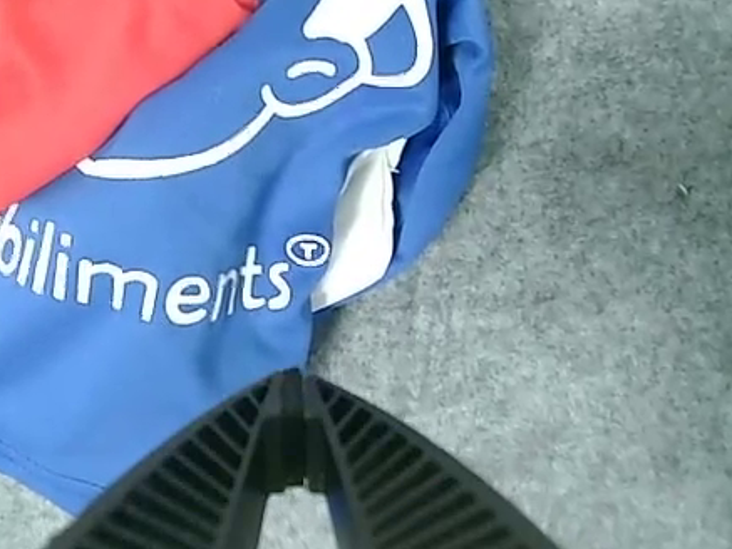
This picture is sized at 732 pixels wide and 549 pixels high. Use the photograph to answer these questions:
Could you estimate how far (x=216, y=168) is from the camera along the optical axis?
18.7 centimetres

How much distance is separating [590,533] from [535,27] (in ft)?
0.542

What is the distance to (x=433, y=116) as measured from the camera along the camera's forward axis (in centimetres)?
19.9

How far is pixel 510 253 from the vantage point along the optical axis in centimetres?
25.0

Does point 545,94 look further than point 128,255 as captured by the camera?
Yes

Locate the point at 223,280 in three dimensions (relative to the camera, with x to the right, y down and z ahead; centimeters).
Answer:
(-3.8, 0.2, 20.3)

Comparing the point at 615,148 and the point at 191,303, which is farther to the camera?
the point at 615,148

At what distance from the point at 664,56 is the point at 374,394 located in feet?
0.473

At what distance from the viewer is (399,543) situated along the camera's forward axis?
0.091 m

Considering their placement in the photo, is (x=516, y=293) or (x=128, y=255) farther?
(x=516, y=293)

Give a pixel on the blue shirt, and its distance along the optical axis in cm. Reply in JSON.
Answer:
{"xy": [201, 263], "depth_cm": 19.4}

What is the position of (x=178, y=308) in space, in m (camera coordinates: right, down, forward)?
(-0.049, 0.009, 0.195)

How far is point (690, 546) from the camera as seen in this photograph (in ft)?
0.806

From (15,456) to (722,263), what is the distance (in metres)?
0.225

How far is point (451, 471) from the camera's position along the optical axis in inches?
4.04

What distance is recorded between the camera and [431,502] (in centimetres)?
9.7

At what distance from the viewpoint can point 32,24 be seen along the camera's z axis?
0.609ft

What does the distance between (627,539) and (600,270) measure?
87 mm
